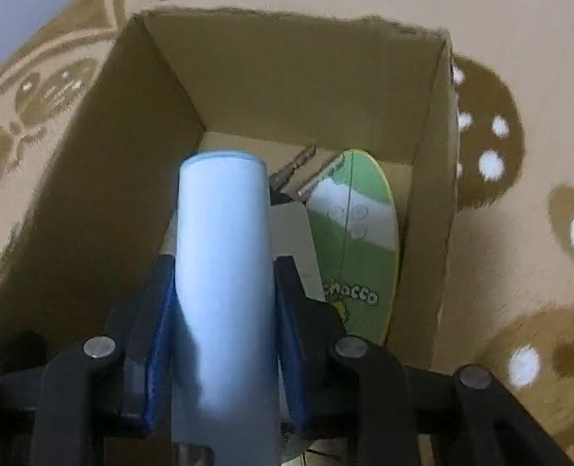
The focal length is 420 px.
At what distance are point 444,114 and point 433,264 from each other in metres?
0.054

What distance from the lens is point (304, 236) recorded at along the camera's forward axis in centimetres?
19.6

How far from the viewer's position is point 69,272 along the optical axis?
0.543ft

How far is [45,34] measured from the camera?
1.234 feet

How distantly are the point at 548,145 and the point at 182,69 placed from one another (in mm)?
224

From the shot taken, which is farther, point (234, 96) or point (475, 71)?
point (475, 71)

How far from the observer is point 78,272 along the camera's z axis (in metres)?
0.171

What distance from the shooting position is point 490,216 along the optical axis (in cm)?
21.5

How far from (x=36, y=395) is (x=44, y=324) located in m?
0.105

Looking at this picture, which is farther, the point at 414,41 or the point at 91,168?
the point at 91,168

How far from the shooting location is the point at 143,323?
0.086m

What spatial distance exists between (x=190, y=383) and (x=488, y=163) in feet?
0.681

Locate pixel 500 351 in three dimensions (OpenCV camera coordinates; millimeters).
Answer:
(113, 65, 193)

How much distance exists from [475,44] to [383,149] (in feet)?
0.406

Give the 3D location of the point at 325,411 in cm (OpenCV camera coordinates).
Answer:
(0.8, 3.3, 7.2)

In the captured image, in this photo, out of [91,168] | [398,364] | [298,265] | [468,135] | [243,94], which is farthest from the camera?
[468,135]

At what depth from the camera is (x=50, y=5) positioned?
0.913m

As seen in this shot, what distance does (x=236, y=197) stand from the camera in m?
0.111

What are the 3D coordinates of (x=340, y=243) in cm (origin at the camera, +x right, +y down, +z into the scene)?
(2.7, 0.6, 20.6)

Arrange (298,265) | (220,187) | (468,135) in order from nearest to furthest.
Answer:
(220,187), (298,265), (468,135)

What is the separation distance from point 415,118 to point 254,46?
83mm

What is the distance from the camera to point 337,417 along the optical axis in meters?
0.071

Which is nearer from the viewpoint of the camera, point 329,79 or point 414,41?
point 414,41
